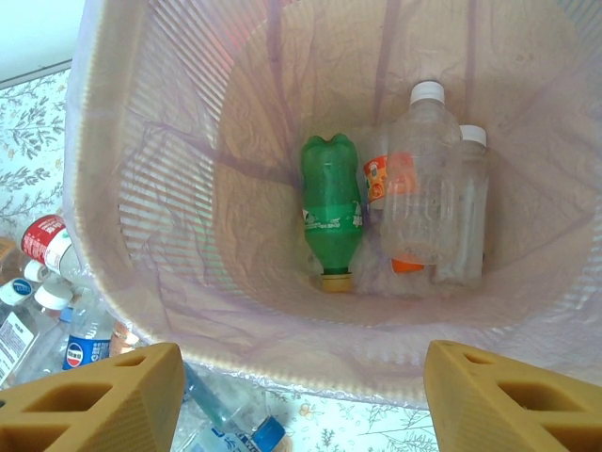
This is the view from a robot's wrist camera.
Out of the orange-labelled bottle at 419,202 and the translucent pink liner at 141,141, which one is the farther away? The orange-labelled bottle.
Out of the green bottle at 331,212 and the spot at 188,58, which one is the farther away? The green bottle at 331,212.
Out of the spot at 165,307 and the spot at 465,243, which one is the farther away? The spot at 465,243.
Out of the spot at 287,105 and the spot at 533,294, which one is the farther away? The spot at 287,105.
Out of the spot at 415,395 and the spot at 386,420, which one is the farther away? The spot at 386,420.
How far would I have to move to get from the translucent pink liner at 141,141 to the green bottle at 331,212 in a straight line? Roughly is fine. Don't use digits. Twenty-two centimetres.
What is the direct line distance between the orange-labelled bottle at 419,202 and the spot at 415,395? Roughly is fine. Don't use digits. Twenty-four centimetres.
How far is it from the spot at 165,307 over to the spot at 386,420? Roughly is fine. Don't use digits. Thirty-two centimetres.
